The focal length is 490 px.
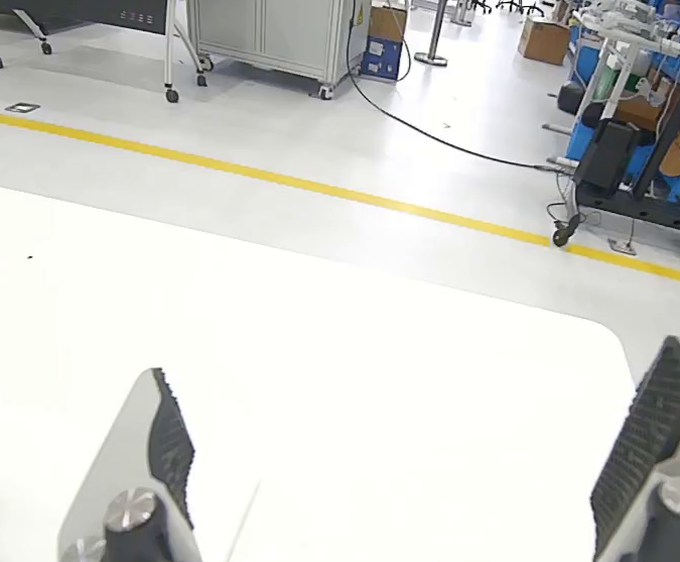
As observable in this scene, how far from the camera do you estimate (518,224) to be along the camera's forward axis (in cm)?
228.8

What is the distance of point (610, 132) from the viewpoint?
2.100m

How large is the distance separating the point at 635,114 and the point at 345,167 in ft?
5.854

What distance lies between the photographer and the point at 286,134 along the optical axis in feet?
8.982

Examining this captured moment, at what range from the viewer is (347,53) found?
138.98 inches

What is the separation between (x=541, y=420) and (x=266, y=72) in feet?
11.862

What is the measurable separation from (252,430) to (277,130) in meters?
2.602

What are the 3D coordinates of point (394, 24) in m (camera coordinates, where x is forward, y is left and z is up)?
(3.583, -0.427, 1.838)

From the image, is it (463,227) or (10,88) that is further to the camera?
(10,88)

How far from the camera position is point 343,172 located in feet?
8.108

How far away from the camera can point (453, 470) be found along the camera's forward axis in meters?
0.342

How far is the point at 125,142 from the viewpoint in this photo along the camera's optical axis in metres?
2.414

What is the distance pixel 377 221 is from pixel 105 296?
69.25 inches

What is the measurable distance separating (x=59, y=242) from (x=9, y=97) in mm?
2762

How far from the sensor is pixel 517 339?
0.474m

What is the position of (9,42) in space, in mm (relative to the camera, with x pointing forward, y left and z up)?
(3374, 2158, 1572)

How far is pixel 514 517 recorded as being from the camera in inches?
12.40

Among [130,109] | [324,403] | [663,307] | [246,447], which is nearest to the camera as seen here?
[246,447]

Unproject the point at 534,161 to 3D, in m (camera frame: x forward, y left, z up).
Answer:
(2.963, -1.237, 0.752)

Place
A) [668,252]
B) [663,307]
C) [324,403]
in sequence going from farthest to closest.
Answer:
[668,252] → [663,307] → [324,403]

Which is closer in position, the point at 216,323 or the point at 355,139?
the point at 216,323

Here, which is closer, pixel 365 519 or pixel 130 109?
pixel 365 519

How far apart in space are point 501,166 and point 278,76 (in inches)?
67.81
